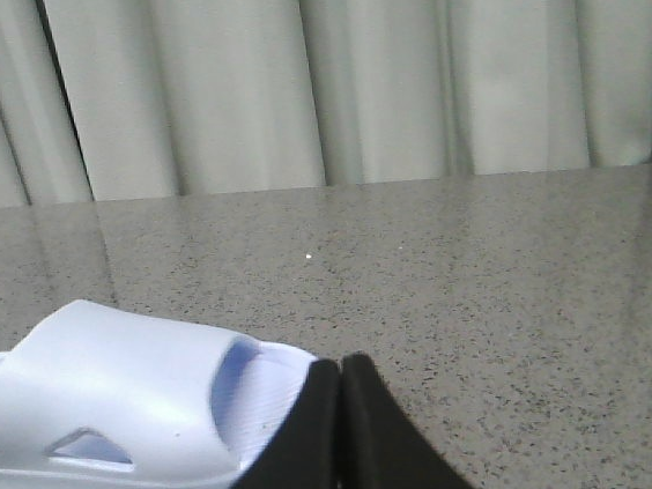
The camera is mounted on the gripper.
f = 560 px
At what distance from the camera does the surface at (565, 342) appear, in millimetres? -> It's roughly 303 mm from the lens.
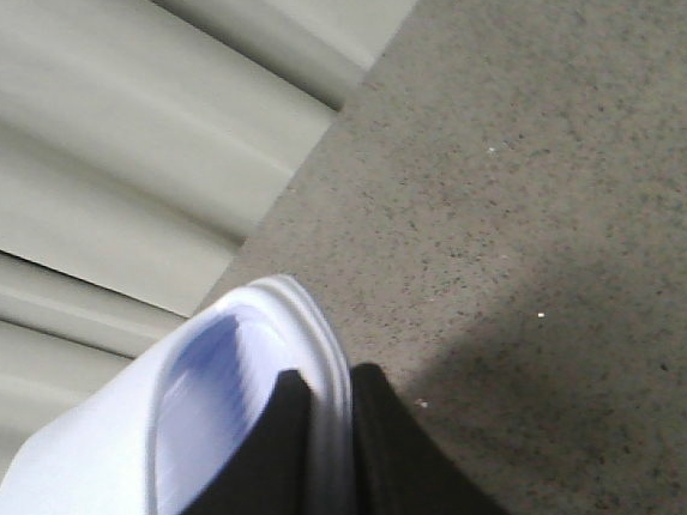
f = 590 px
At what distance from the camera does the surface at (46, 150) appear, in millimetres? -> It's roughly 506 mm from the lens.
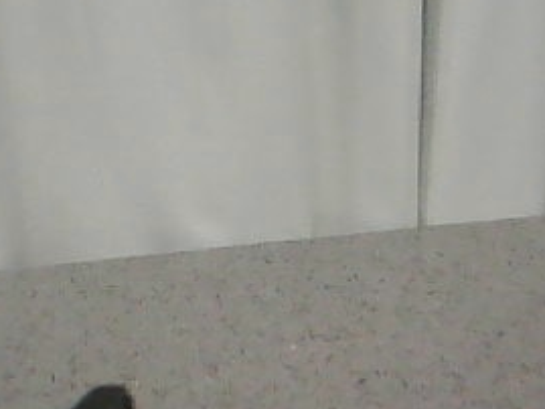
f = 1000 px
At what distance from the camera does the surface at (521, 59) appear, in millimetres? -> It's roughly 619 mm from the lens.
